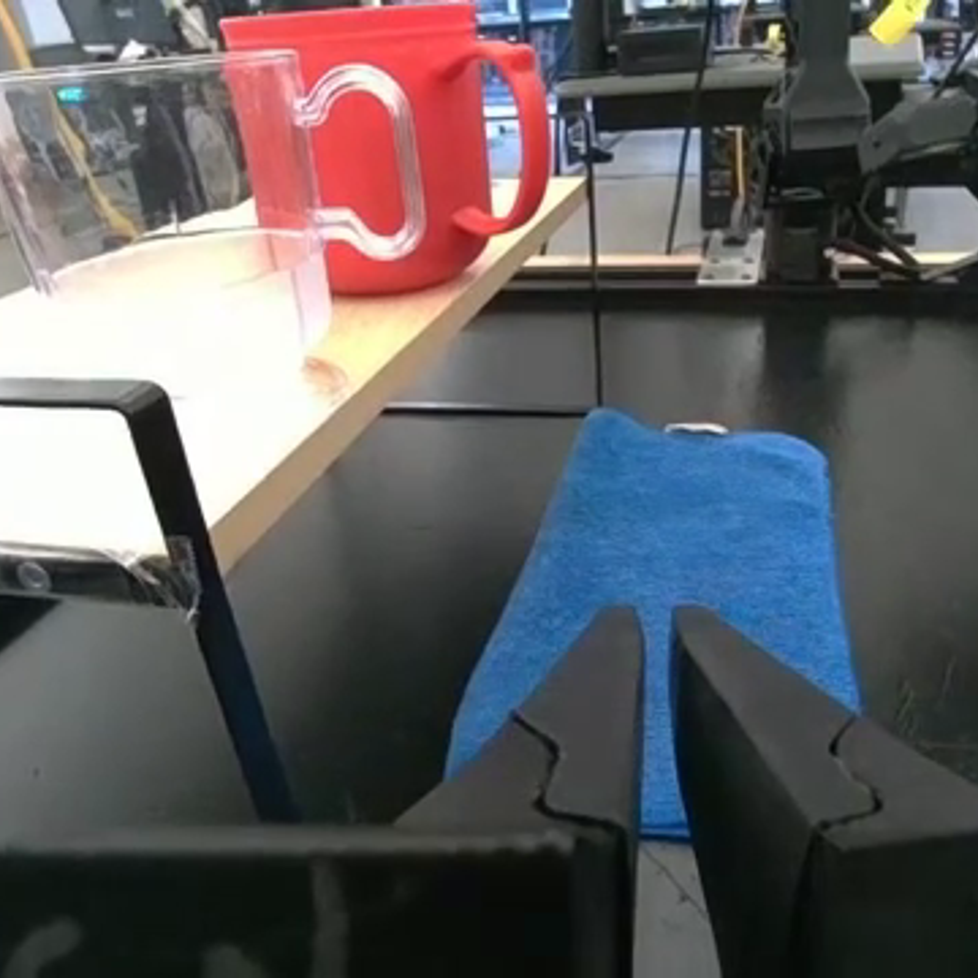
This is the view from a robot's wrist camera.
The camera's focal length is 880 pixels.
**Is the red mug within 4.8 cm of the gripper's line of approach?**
No.

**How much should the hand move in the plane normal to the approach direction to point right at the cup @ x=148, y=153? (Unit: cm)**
9.9 cm left and 6.1 cm up.

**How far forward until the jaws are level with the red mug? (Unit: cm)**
21.8 cm.

